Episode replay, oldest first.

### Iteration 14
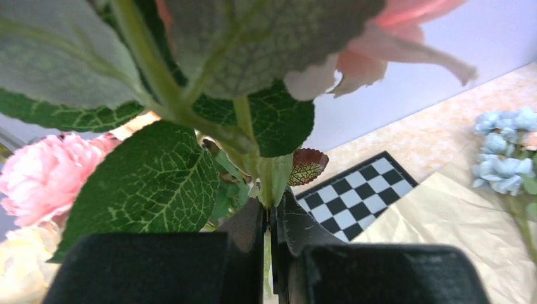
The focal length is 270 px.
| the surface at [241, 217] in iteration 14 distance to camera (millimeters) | 95 |
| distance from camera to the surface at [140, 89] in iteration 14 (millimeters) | 68 |

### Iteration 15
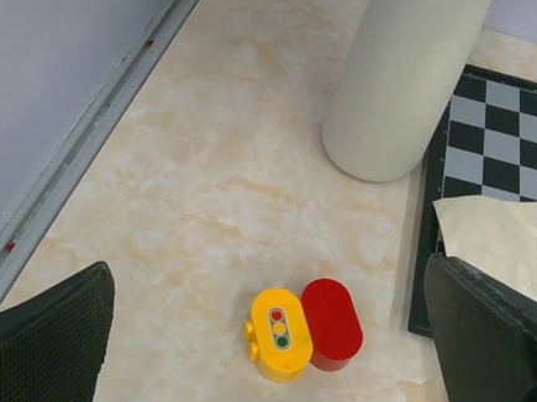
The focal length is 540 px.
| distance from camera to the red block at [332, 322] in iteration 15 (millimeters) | 390 |
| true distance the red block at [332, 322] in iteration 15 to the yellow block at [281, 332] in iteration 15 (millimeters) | 38 |
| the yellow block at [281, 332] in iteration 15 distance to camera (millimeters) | 383 |
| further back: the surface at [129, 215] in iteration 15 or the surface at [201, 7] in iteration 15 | surface at [201, 7] in iteration 15 |
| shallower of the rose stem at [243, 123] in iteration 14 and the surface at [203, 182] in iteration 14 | rose stem at [243, 123] in iteration 14 |
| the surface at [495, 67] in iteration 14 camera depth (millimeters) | 713 |
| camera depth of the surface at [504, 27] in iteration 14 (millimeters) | 620 |
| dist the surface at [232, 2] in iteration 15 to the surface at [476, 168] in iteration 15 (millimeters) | 335 |
